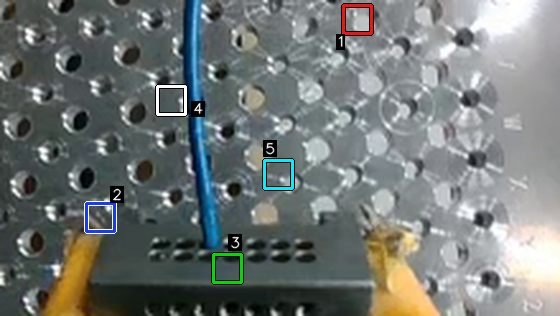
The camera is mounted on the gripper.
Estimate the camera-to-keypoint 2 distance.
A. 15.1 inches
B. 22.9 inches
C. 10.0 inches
C
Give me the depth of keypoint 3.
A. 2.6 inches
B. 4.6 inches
B
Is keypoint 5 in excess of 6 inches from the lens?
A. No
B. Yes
B
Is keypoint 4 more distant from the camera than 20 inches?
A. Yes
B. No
B
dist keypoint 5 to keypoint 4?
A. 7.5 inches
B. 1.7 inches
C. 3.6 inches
B
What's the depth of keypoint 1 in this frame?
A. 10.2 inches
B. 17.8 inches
A
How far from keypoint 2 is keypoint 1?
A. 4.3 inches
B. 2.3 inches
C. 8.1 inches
A
